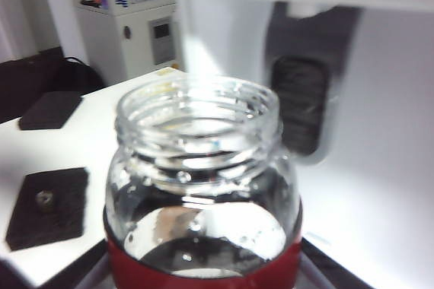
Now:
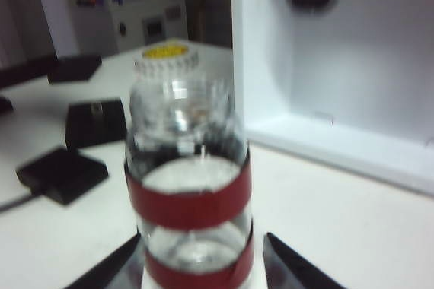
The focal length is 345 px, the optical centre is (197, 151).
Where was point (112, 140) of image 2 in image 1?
[62, 239]
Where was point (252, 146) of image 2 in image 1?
hidden
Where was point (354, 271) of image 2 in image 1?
out of view
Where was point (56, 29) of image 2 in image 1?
[62, 27]
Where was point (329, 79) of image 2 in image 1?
[324, 207]
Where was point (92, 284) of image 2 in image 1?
on the gripper
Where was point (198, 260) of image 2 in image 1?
out of view
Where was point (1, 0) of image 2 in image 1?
out of view
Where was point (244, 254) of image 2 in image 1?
out of view
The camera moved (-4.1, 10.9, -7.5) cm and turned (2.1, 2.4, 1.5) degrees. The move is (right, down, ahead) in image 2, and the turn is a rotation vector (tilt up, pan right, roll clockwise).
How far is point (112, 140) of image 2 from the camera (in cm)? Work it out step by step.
Same point in image 1: (62, 239)
Lens distortion: small
With the camera's turn undone = (62, 239) rotated by (-2.1, -2.4, -1.5) degrees = (46, 258)
Disparity in y = 258 - 140 = 118 px
Pixels from centre = 258 - 151 = 107 px
Depth = (focal length * move down - pixels from centre * move ahead) / disparity = (345 * 10.9 - 107 * (-7.5)) / 118 = (3760.5 - (-802.5)) / 118 = 4563 / 118 = 38.7 cm
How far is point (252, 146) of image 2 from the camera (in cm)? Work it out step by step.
Same point in image 1: hidden, so can't triangulate
Estimated depth ≈ 34.5 cm
